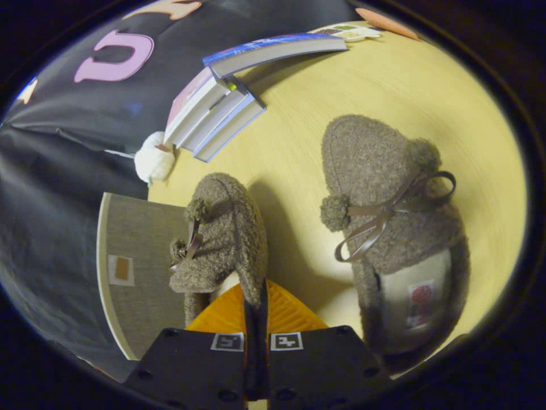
Please determine whether the tabletop at (345,97) is closer to the camera than the storage box at (135,267). Return a boolean. false
Please determine whether the spot at pixel (253,274) is closer to the camera than the spot at pixel (333,284). Return a boolean. true
Please determine whether the spot at pixel (313,84) is closer to the camera than the spot at pixel (143,275). Return a boolean. false
Please determine whether the spot at pixel (201,78) is closer to the camera than the spot at pixel (271,329). Return a boolean. false
Depth reading at the spot at pixel (246,85)? Reply in plain English. The camera is separated from the spot at pixel (246,85) by 34.2 centimetres.
